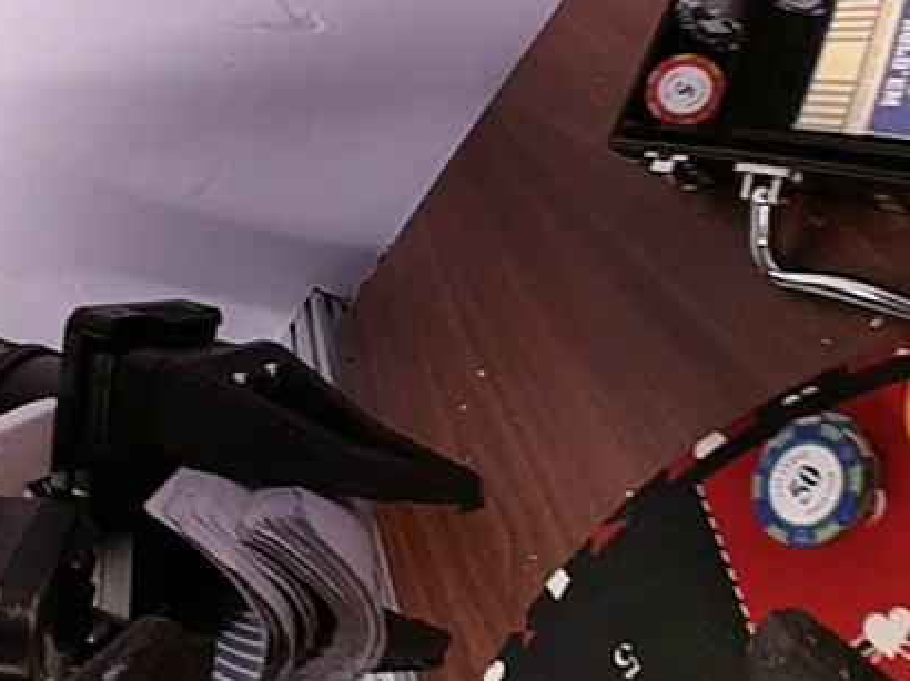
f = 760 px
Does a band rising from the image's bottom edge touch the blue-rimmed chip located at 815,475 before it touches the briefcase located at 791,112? yes
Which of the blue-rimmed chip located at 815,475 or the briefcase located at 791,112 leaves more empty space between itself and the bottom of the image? the briefcase
